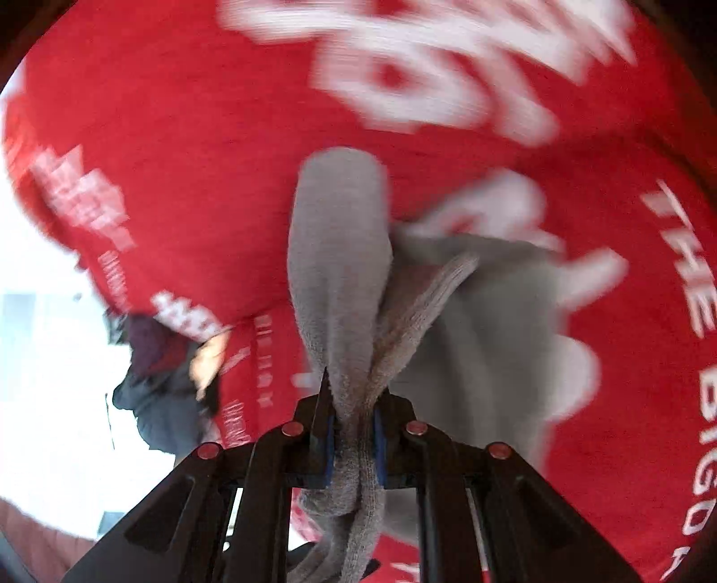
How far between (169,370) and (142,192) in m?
0.887

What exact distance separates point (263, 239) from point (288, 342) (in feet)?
0.696

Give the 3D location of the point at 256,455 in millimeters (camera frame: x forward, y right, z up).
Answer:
(65, -27, -42)

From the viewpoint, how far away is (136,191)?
21.1cm

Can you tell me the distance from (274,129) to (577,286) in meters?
0.221

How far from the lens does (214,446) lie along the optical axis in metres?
0.068

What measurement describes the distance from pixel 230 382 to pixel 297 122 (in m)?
0.780

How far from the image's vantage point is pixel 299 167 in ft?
0.605

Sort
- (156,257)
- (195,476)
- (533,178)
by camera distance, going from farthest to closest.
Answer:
(156,257) > (533,178) > (195,476)

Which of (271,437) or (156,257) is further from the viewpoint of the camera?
(156,257)

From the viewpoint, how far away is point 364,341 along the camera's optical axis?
11.6 cm

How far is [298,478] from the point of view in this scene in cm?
6.6

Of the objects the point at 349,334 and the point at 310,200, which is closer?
the point at 349,334

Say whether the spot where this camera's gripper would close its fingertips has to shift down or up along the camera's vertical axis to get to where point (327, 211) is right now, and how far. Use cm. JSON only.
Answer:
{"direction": "up", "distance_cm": 9.0}

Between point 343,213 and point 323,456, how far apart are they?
0.404 ft

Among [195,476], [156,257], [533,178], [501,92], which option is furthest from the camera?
[156,257]

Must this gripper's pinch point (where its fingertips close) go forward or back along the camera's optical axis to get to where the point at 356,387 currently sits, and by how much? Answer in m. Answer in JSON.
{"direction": "back", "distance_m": 0.025}

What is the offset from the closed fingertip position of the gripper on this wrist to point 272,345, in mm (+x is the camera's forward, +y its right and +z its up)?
(372, -151, -40)

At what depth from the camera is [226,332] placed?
0.816 meters

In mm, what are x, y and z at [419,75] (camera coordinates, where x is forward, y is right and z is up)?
(111, 37, 128)

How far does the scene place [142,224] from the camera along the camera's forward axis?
0.269 m

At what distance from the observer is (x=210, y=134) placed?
0.514 ft

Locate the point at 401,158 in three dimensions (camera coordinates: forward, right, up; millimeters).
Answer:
(174, 34, 103)

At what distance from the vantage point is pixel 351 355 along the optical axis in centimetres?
11.1

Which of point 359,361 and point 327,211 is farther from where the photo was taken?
point 327,211

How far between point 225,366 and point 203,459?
2.747 feet

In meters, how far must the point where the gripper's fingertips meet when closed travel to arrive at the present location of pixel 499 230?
0.147
